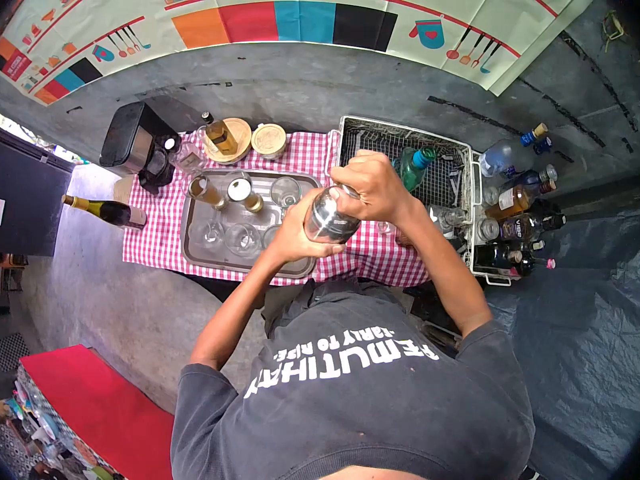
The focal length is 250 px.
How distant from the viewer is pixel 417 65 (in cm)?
39.4

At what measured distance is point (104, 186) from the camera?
132.9 centimetres

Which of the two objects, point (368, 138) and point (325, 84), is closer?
point (325, 84)

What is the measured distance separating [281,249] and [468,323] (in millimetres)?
326

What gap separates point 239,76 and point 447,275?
2.042 feet

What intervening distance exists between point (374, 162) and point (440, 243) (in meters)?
0.15

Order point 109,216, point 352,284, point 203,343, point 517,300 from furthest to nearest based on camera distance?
point 517,300, point 109,216, point 352,284, point 203,343

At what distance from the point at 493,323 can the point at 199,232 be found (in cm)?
74.2

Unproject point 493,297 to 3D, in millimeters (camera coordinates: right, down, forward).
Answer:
(663, 218, 751)

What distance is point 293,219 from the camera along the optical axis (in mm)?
368

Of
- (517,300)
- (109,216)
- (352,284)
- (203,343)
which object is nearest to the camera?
(203,343)

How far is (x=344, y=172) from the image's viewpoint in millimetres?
295

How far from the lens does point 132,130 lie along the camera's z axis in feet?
1.52

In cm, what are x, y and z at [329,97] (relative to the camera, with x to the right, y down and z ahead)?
(2.6, -37.2, 56.9)

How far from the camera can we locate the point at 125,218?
1.944 feet

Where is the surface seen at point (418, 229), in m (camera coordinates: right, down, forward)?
(0.135, -0.015, 0.320)

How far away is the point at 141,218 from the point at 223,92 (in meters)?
0.47

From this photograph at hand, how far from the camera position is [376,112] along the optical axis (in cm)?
59.9

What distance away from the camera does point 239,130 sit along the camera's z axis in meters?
0.68

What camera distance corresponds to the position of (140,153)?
1.678ft

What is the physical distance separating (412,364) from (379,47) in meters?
0.52

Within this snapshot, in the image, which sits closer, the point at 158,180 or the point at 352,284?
the point at 352,284
